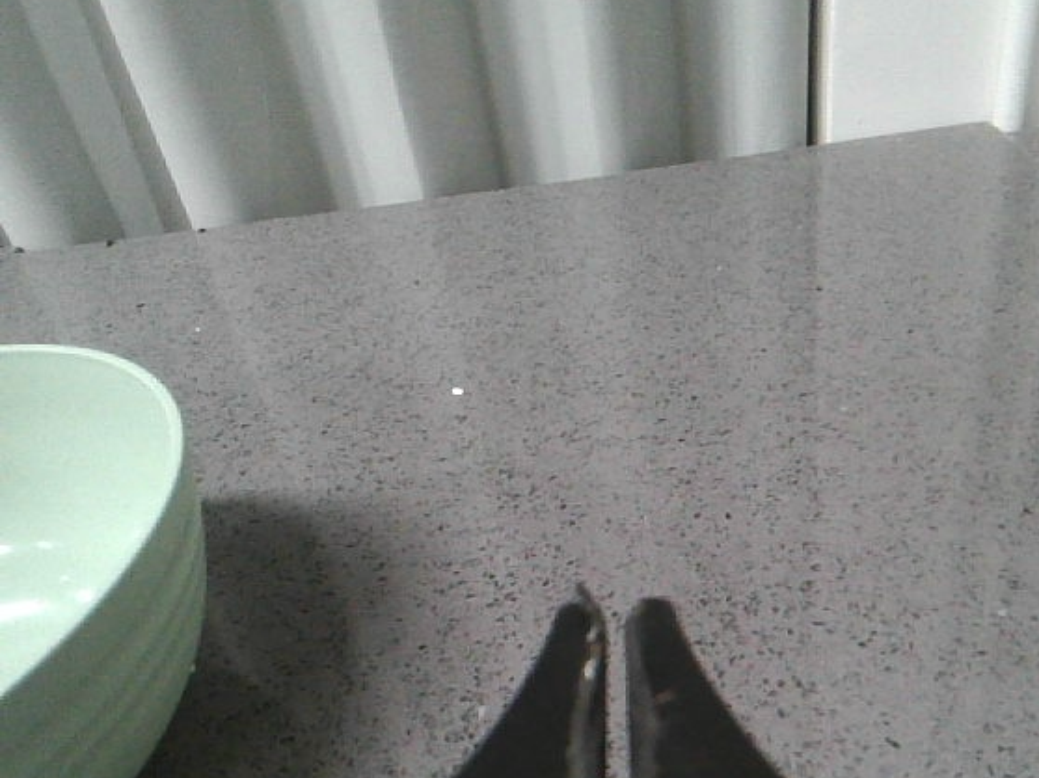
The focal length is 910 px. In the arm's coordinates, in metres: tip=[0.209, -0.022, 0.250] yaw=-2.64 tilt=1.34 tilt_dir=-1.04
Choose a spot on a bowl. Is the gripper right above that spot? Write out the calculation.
Bowl: at (101, 522)
Going straight down, the gripper lands: below the image
Offset right in the image ≈ -0.181 m
Offset up in the image ≈ 0.162 m
Image right, in the arm's axes = (cos(yaw), sin(yaw)) = (cos(-2.64), sin(-2.64)) = (-0.877, -0.481)
Image up, in the arm's axes = (-sin(yaw), cos(yaw)) = (0.481, -0.877)
Move = offset right × image right + offset up × image up = -0.181 × (-0.877, -0.481) + 0.162 × (0.481, -0.877) = (0.237, -0.055) m
New position = tip + move = (0.209, -0.022) + (0.237, -0.055) = (0.446, -0.077) m
Distance to move = √(0.237² + (-0.055)²) = 0.243 m
Lined up (within 0.02 m)? 0.243 ≥ 0.02, so no
